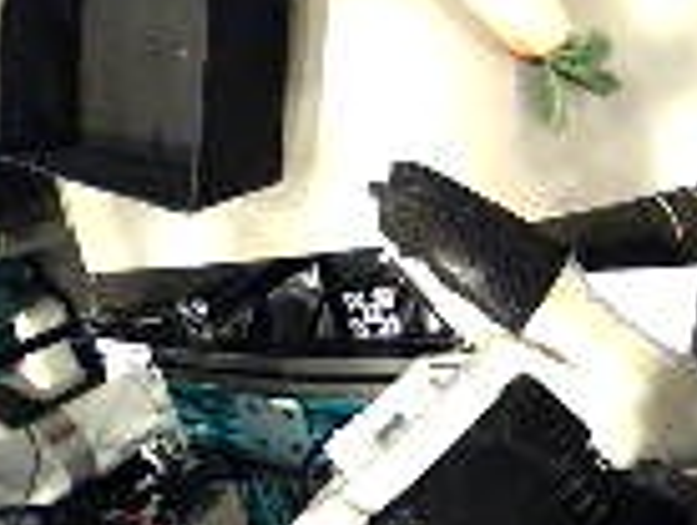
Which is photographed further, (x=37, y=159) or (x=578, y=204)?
(x=37, y=159)

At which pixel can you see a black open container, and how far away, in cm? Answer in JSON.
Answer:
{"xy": [260, 7], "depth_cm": 25.9}

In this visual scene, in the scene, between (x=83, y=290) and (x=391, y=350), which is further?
(x=83, y=290)

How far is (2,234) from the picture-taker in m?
1.935

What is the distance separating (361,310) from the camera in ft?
1.307

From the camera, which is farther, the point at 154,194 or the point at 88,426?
the point at 88,426

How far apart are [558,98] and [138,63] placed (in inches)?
18.50

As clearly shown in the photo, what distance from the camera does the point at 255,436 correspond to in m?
0.437

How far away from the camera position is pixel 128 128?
427 mm

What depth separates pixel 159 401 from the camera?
46.6cm

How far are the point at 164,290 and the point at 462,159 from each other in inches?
56.19

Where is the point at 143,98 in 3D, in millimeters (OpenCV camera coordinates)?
(-257, -204, 403)

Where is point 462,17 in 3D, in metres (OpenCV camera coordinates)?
(0.106, -0.199, 0.279)

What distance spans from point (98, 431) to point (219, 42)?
1.522 feet

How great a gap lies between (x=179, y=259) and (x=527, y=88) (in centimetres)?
44.5

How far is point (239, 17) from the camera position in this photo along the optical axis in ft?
0.782

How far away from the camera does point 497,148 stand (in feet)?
1.019

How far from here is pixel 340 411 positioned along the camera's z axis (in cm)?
40.0
